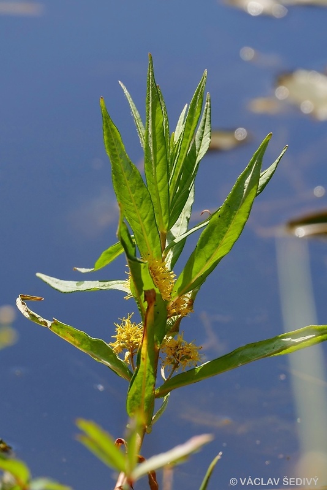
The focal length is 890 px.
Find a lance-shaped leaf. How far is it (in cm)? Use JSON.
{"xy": [157, 152], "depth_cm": 35.4}
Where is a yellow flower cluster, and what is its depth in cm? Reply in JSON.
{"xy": [168, 287], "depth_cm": 35.3}
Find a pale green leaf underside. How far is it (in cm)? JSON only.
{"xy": [222, 228], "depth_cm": 34.8}
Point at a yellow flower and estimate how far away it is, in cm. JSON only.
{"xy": [127, 338], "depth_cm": 36.1}
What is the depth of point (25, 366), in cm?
52.2
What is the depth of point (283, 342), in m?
0.351
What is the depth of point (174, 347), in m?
0.361
